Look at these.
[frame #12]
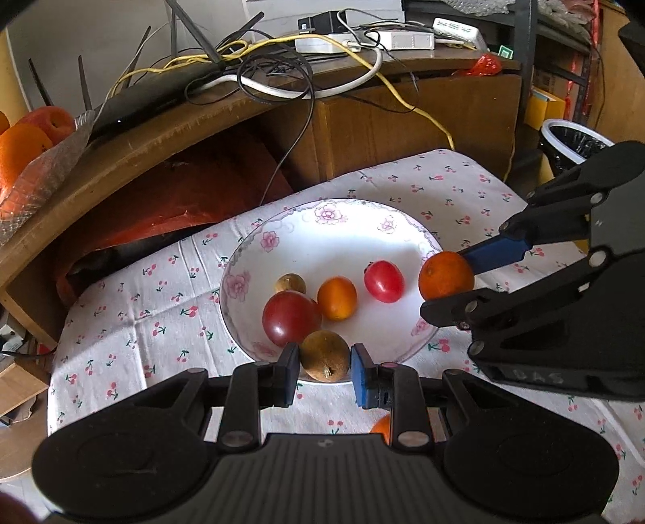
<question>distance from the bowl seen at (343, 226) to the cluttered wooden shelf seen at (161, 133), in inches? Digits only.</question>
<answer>7.6</answer>
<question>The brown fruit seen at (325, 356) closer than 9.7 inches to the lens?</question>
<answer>Yep</answer>
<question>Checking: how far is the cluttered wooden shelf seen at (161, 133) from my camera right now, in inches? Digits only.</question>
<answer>8.2</answer>
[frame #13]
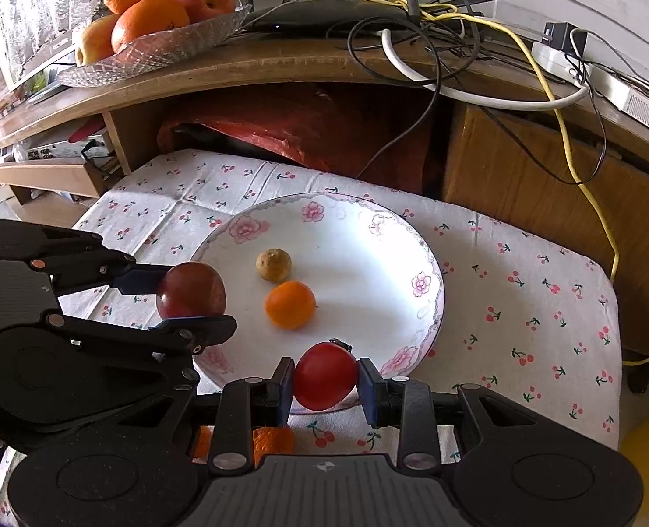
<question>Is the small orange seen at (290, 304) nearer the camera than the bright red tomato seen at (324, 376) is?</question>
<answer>Nope</answer>
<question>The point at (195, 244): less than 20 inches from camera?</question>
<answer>Yep</answer>
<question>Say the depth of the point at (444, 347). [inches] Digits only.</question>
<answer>8.3</answer>
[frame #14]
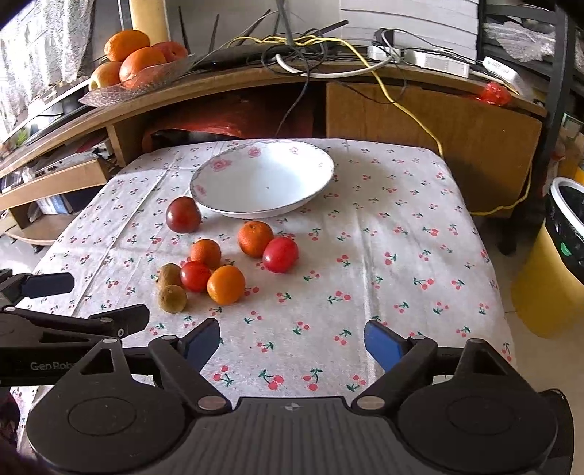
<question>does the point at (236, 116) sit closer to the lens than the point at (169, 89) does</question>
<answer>Nope</answer>
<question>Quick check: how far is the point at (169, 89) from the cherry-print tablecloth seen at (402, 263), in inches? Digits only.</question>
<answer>16.4</answer>
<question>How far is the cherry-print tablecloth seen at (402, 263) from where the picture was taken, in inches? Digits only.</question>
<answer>9.5</answer>
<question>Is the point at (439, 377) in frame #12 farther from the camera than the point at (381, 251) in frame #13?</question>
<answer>Nope</answer>
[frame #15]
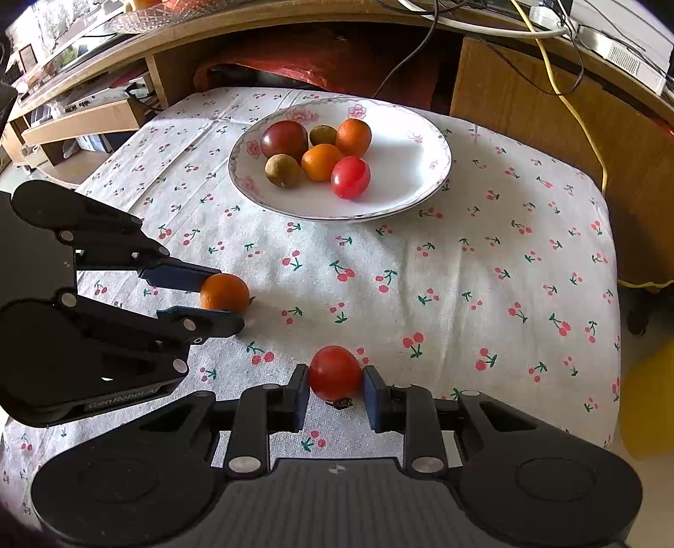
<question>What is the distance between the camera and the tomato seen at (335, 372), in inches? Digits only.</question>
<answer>5.3</answer>
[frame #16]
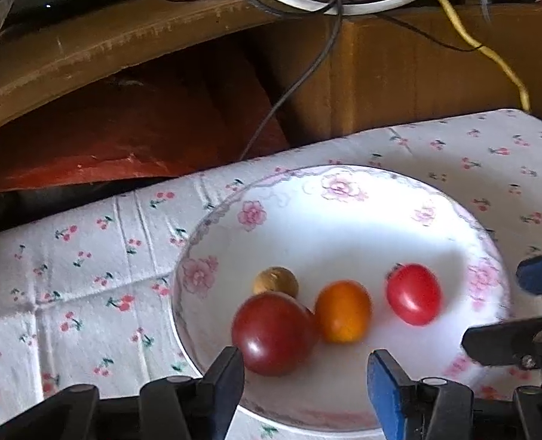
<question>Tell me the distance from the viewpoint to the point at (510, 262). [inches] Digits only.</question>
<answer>10.3</answer>
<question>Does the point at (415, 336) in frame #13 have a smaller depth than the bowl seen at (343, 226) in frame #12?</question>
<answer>Yep</answer>
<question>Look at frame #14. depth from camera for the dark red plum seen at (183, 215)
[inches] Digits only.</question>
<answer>11.0</answer>
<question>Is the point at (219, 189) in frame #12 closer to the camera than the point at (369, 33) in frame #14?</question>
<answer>Yep</answer>
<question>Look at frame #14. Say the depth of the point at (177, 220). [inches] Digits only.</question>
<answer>11.0</answer>
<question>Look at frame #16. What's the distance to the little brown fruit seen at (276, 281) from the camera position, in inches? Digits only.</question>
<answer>9.4</answer>
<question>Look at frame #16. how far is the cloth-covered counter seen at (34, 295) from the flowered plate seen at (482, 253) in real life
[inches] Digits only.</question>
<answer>11.5</answer>
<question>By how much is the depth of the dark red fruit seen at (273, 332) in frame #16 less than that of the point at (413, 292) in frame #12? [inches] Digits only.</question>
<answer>1.5</answer>
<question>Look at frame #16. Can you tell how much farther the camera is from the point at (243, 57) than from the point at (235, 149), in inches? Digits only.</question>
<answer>3.4</answer>
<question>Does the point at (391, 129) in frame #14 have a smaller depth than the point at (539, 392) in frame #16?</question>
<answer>Nope</answer>
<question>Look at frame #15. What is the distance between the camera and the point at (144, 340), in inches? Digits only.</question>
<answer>4.5</answer>
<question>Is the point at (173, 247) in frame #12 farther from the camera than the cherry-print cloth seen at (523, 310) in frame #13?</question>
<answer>Yep</answer>
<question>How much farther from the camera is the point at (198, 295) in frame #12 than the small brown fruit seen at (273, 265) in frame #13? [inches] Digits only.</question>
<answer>1.5</answer>
